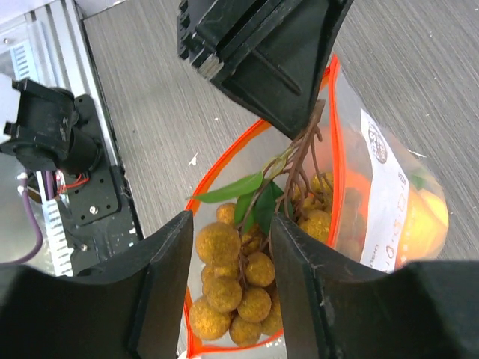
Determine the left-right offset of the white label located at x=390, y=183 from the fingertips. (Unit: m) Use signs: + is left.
-0.101

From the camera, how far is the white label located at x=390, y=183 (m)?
0.186

